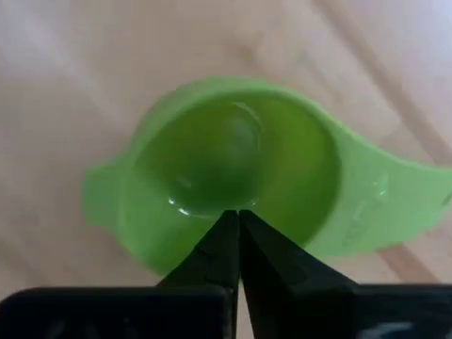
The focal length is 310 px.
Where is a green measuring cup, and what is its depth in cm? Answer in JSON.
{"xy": [234, 161], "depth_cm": 12.0}
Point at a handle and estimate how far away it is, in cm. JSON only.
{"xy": [403, 188], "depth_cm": 12.7}
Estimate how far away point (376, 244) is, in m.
0.13
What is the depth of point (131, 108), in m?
0.12
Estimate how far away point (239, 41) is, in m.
0.12
